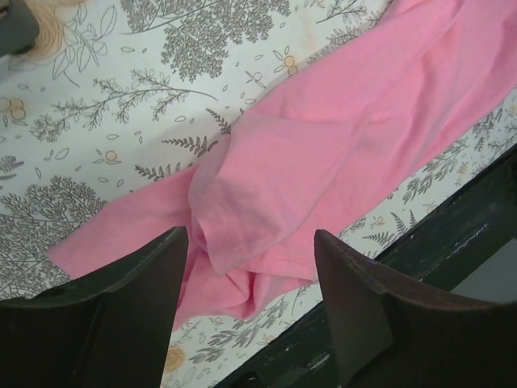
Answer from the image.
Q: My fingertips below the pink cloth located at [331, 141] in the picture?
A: yes
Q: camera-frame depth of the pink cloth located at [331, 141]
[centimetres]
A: approx. 24.2 centimetres
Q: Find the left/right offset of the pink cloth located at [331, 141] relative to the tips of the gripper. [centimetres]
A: right 6.1 centimetres
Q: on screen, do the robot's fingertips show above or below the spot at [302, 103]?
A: below
